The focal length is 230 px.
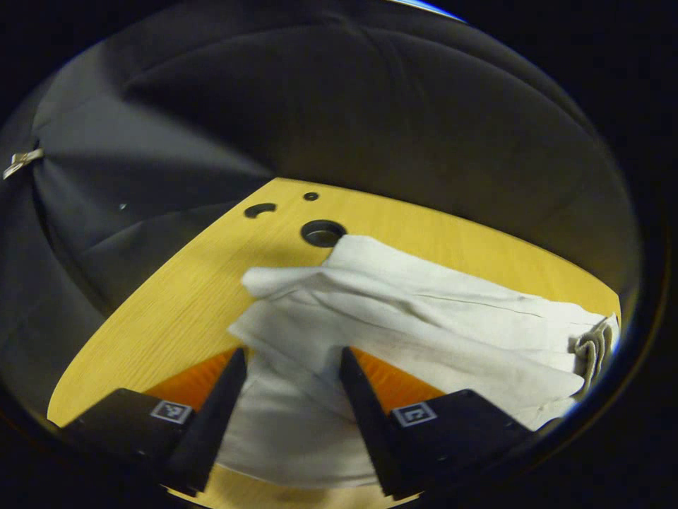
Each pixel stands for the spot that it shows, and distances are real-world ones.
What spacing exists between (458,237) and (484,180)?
0.097m

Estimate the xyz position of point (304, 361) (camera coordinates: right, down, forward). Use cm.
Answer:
(-2.0, 8.2, 13.5)

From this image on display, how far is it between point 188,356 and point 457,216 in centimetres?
39.1

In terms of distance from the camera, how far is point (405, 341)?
0.493 feet

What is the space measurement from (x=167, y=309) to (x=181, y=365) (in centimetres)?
6.4

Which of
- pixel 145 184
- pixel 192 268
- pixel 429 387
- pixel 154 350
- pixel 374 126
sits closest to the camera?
pixel 429 387

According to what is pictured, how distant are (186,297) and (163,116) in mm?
333

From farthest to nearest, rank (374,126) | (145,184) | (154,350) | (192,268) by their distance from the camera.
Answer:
(145,184) → (374,126) → (192,268) → (154,350)

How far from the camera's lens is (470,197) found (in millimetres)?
273

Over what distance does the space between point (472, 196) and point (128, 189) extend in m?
0.570

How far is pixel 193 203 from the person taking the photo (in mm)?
346

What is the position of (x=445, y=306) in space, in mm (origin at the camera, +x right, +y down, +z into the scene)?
(98, 51, 183)

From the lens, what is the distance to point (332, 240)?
0.824 ft

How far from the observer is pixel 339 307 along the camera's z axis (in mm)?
167

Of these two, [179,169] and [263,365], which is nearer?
[263,365]

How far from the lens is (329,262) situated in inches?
8.37

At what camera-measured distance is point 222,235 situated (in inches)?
9.38

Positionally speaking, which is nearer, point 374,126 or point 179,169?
point 374,126

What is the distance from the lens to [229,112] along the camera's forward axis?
0.229 meters

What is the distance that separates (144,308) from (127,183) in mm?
308

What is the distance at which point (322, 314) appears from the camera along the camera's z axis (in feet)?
0.541

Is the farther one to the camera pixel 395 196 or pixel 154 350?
pixel 395 196

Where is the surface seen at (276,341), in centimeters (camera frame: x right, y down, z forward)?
(-4.3, 7.0, 14.6)
